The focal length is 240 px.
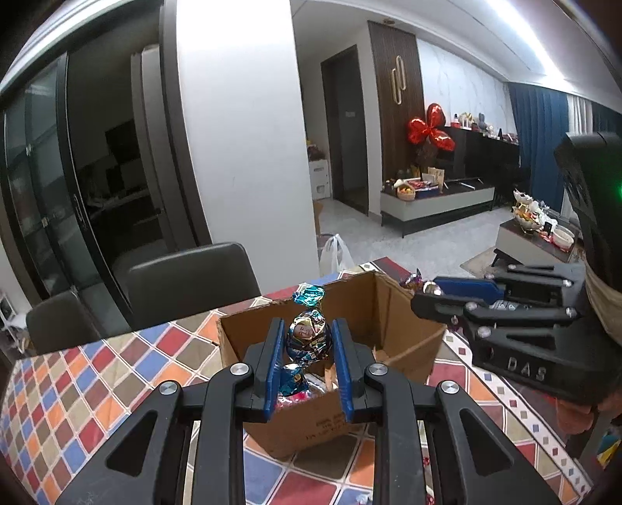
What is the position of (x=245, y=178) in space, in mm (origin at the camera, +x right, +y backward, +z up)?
(-315, -1118, 432)

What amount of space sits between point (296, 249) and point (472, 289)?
131.5 centimetres

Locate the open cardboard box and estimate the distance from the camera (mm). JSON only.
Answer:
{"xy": [400, 322], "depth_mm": 308}

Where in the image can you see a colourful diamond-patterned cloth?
(77, 392)

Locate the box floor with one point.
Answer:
[299,392]

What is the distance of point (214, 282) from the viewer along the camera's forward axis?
572 millimetres

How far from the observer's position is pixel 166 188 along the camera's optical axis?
113.0 centimetres

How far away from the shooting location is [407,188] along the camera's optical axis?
2017 millimetres

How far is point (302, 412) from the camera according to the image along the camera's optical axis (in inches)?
7.11

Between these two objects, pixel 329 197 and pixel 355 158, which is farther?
pixel 329 197

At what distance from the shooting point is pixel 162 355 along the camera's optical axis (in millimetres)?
402

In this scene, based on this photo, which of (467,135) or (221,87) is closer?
(221,87)

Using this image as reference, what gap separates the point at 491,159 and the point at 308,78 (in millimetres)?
3037

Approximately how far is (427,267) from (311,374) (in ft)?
5.681

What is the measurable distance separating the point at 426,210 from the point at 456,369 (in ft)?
7.224

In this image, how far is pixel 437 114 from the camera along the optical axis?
196.3 cm

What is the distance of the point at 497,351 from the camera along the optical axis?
0.227 ft

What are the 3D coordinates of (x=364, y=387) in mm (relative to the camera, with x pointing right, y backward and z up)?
(20, -74, -43)

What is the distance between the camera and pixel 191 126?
2.903 ft

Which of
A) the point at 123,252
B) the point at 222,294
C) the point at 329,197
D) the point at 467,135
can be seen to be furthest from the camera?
the point at 329,197
